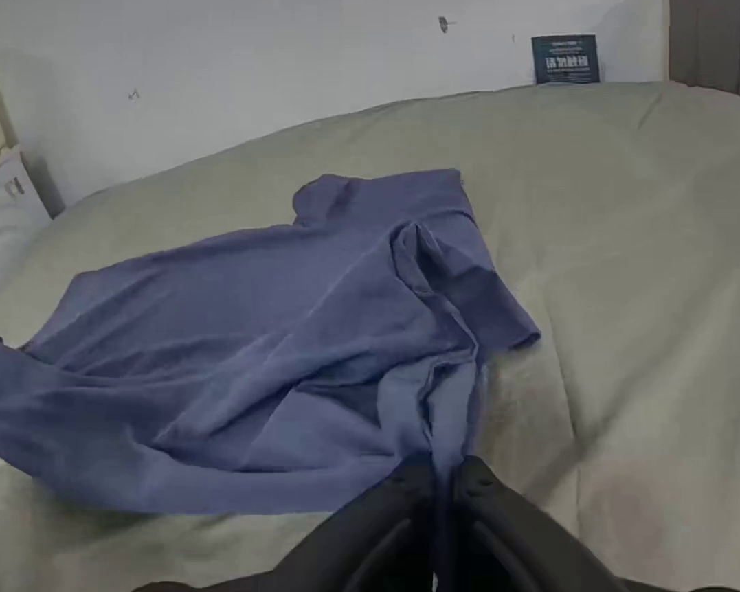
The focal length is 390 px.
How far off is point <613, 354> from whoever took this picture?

21.4 cm

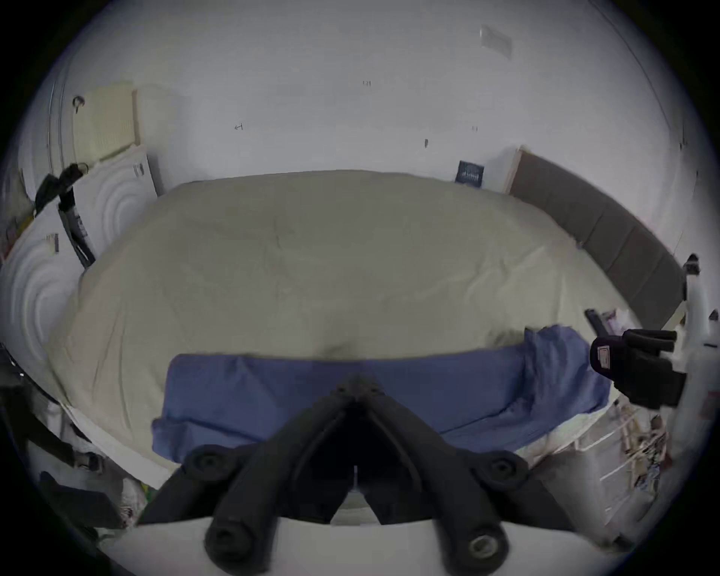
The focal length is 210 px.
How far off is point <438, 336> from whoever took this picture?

29.3 cm

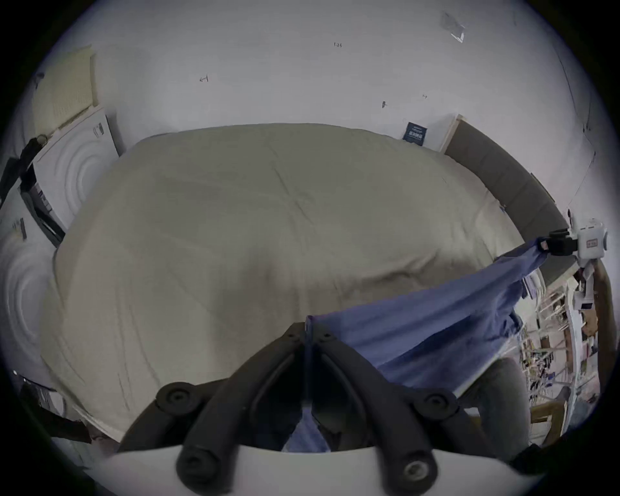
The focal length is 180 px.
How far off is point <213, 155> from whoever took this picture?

49.6 cm

